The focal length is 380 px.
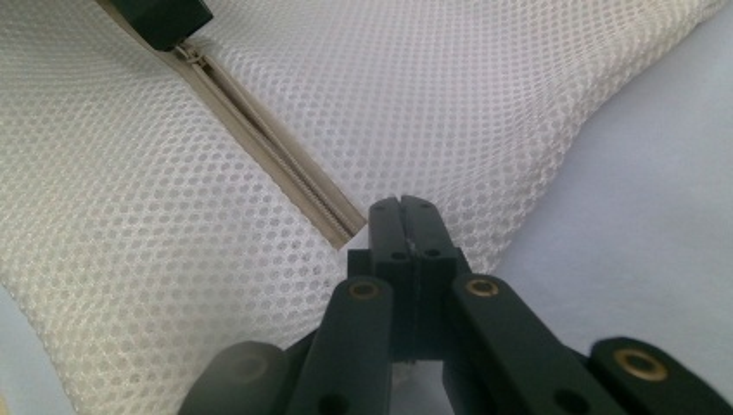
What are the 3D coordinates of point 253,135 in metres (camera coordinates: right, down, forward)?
(-0.036, -0.023, 0.121)

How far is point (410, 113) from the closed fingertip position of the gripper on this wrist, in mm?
44

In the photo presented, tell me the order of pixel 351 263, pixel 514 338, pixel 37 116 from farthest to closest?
pixel 37 116
pixel 351 263
pixel 514 338

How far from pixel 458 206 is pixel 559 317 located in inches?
1.88

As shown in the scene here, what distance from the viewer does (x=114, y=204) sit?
101 millimetres

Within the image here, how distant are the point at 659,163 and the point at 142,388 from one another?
0.17 meters

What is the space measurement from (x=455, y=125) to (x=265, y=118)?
6.4 cm

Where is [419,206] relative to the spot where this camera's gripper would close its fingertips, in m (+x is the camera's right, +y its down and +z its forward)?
(0.004, -0.007, -0.019)

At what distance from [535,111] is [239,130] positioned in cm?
9.6

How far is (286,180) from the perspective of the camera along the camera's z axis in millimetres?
108

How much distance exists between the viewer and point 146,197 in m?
0.10

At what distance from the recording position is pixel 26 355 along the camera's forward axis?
9.4 centimetres

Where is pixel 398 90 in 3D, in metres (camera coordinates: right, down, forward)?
(0.012, -0.043, 0.140)

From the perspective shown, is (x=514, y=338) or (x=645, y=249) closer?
(x=514, y=338)

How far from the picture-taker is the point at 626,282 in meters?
0.11

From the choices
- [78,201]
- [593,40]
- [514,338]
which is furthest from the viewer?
[593,40]

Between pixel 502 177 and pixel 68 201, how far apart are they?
0.389 feet

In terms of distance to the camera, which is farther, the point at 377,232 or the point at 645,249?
the point at 645,249

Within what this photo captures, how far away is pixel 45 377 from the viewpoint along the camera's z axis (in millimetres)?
91

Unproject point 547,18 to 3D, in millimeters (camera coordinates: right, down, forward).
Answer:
(82, -86, 169)

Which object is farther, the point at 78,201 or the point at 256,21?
the point at 256,21

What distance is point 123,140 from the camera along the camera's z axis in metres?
0.12

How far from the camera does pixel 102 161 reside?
11.1 cm

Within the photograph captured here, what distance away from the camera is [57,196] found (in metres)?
0.10

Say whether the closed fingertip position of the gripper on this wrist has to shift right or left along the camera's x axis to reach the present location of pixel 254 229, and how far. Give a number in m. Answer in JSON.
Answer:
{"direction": "left", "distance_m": 0.038}

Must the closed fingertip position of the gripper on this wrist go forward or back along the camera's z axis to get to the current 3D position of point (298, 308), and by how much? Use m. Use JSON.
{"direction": "back", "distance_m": 0.024}

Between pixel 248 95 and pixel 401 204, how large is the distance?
73 mm
